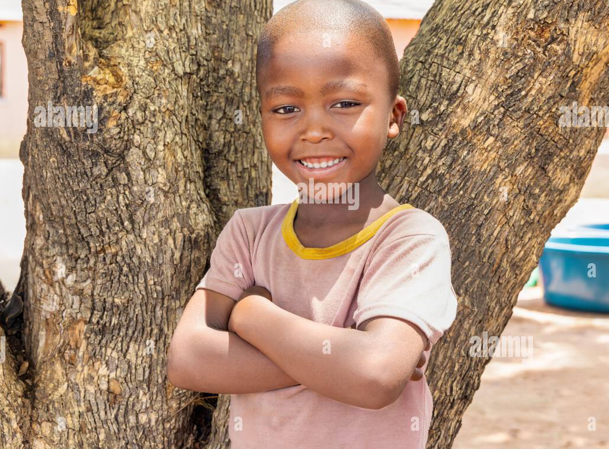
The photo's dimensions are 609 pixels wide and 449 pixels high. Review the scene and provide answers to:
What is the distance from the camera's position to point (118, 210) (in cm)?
211

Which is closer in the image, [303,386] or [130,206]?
[303,386]

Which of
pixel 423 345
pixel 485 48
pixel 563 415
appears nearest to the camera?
pixel 423 345

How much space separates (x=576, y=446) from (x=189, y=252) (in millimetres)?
3387

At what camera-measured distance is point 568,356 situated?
21.0 feet

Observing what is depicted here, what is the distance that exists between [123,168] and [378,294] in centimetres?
87

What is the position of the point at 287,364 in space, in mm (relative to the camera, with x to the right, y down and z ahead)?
(-34, 278, 1593)

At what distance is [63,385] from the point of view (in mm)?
2175

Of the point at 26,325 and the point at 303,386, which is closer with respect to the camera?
the point at 303,386

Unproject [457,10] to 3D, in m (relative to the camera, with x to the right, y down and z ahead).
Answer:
(0.42, -0.59, 2.21)

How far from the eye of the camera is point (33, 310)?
7.35 feet

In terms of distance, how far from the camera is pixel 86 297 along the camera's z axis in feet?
7.03

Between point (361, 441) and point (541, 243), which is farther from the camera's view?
point (541, 243)

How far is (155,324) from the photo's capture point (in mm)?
2148

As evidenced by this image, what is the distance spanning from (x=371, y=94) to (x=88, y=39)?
0.92 metres

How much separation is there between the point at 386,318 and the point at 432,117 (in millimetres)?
775

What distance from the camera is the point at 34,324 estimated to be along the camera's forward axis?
224 cm

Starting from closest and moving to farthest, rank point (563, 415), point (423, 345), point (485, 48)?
point (423, 345)
point (485, 48)
point (563, 415)

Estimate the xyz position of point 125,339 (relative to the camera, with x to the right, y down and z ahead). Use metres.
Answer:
(-0.48, 0.31, 2.15)

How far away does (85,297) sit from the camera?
2145mm

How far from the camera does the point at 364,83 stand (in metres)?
1.66

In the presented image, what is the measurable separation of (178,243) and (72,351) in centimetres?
41

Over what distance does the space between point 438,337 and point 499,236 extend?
0.65 meters
